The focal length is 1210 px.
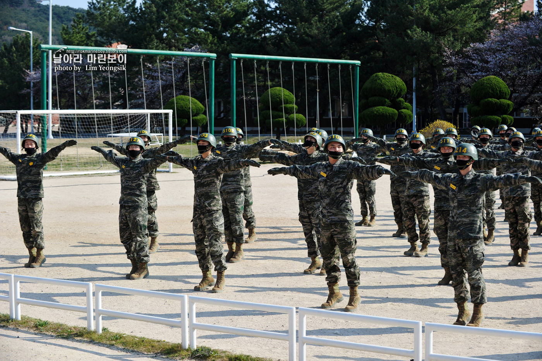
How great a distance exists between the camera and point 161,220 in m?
29.5

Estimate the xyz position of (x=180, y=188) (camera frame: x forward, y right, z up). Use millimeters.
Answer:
(41187, -3102, -284)

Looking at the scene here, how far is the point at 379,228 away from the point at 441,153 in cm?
952

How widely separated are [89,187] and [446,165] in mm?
25642

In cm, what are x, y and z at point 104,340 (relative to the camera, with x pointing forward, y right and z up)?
(1330, -184, -176)

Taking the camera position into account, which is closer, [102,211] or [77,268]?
[77,268]

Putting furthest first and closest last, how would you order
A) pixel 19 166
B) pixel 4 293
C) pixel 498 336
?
1. pixel 19 166
2. pixel 4 293
3. pixel 498 336

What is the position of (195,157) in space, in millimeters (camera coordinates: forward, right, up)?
(18547, -1165, 348)

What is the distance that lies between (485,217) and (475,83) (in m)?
44.3

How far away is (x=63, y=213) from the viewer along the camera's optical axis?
31.7 metres

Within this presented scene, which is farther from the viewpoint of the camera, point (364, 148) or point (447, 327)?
point (364, 148)

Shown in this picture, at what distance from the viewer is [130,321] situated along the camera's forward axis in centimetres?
1501

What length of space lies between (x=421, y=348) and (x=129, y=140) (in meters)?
10.6

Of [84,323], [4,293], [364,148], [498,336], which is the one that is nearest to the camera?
[498,336]

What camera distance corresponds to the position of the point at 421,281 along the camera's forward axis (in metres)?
18.5

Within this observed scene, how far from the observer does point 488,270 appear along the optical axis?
770 inches

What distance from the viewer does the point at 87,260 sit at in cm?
2166

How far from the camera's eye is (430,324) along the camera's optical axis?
10.2 metres

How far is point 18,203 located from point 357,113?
3417 cm

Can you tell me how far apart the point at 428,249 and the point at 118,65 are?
28.8 m

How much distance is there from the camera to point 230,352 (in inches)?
492

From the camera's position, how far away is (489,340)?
1315cm

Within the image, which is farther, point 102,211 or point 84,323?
point 102,211
